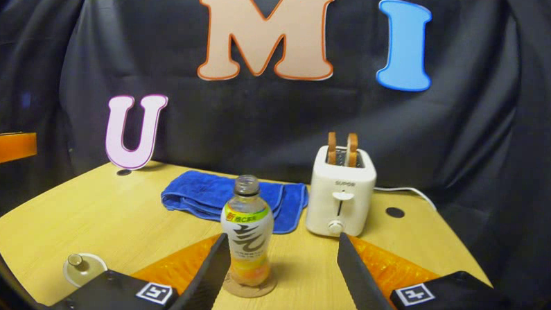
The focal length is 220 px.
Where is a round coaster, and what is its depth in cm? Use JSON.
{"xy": [247, 291], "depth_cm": 26.3}
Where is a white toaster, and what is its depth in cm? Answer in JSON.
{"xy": [342, 184], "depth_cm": 38.7}
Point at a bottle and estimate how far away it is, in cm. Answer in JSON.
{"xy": [247, 217], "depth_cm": 22.2}
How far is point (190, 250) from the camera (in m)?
0.111
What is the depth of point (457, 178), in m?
0.584
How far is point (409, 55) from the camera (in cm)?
49.2
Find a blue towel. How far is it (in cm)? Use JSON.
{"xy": [197, 193], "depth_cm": 50.8}
